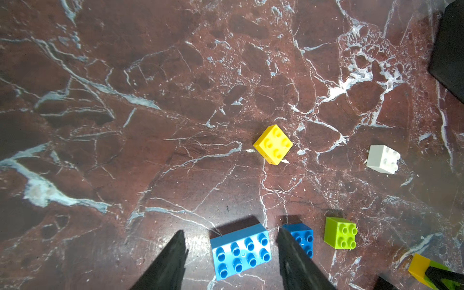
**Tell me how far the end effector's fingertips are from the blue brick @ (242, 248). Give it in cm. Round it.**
Roughly 9 cm.

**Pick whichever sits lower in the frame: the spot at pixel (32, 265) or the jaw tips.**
The spot at pixel (32, 265) is lower in the frame.

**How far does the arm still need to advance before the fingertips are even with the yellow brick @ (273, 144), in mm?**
Approximately 100 mm.

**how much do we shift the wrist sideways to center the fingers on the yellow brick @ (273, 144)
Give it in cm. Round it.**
Roughly 5 cm right for the yellow brick @ (273, 144).

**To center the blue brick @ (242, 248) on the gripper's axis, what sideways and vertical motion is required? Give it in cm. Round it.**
The alignment correction needed for the blue brick @ (242, 248) in the gripper frame is 1 cm right and 8 cm down.

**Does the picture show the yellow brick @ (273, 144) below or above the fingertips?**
The yellow brick @ (273, 144) appears above the fingertips in the picture.

